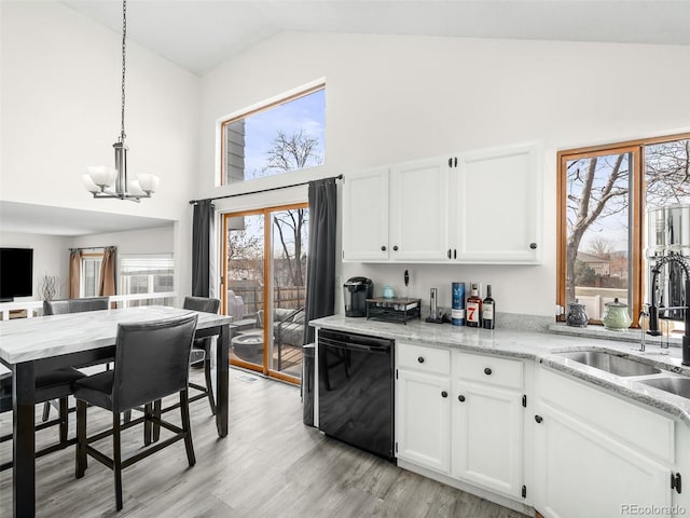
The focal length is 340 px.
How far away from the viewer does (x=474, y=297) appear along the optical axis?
8.02ft

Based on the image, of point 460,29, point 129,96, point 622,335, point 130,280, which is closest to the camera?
point 622,335

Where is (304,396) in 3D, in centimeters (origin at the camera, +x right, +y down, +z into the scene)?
(-35, 118, 288)

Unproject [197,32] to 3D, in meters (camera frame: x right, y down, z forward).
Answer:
(-1.68, -2.57, 3.83)

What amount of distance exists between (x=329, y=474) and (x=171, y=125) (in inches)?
170

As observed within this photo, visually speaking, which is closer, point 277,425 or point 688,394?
point 688,394

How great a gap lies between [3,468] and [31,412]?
1.75ft

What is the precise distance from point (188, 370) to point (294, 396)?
1460 millimetres

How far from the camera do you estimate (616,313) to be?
2086 mm

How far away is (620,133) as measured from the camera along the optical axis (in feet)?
6.88

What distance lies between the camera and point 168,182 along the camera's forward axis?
429 cm

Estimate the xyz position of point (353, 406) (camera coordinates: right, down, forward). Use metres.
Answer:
(0.06, 1.06, 2.42)

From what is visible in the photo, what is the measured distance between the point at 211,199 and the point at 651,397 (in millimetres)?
4400

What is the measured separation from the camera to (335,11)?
2.79 meters

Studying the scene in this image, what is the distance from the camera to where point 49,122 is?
3.25 meters

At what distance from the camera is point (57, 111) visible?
330cm

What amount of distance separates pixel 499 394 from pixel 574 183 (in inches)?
60.0

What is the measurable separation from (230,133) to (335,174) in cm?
204

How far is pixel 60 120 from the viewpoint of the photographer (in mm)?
3324

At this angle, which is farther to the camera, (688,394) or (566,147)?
(566,147)

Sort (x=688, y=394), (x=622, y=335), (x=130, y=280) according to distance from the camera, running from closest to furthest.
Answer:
(x=688, y=394), (x=622, y=335), (x=130, y=280)

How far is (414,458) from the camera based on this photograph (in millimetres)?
2143
